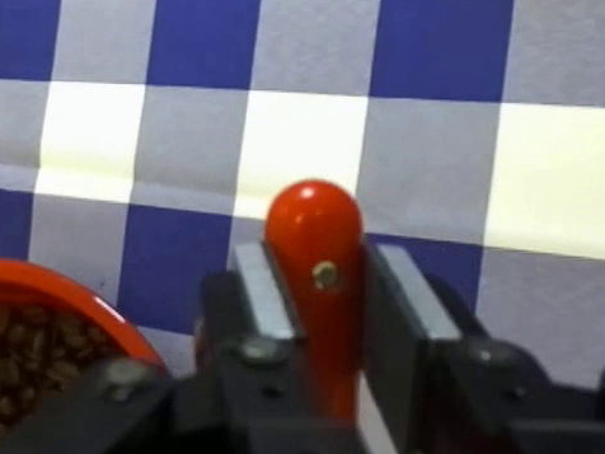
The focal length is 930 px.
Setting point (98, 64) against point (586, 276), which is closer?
point (586, 276)

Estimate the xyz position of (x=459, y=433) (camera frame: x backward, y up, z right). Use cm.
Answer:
(-12.1, -2.6, 1.9)

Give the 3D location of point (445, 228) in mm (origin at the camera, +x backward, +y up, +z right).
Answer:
(-298, 0, 43)

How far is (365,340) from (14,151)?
227 mm

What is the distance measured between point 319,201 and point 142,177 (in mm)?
176

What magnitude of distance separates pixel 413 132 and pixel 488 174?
26 millimetres

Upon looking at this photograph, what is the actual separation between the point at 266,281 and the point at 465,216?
0.15 meters

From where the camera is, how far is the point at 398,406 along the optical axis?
14.3 cm

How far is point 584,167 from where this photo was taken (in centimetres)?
28.7

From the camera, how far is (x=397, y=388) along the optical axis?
14.4cm

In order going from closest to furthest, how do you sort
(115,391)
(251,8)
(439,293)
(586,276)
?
(115,391)
(439,293)
(586,276)
(251,8)

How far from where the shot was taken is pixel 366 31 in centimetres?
30.7

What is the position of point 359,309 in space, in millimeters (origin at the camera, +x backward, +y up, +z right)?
(-164, -14, 9)

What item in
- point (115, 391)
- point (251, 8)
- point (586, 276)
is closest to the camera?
point (115, 391)

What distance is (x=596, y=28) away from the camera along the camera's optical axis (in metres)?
0.29

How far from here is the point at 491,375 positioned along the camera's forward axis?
13.1 cm

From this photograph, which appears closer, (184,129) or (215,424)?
(215,424)

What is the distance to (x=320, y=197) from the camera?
164 millimetres

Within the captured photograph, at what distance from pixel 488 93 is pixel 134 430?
213 millimetres

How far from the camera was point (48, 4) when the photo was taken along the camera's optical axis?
343 millimetres

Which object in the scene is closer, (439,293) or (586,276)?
(439,293)

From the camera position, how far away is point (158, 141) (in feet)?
1.07
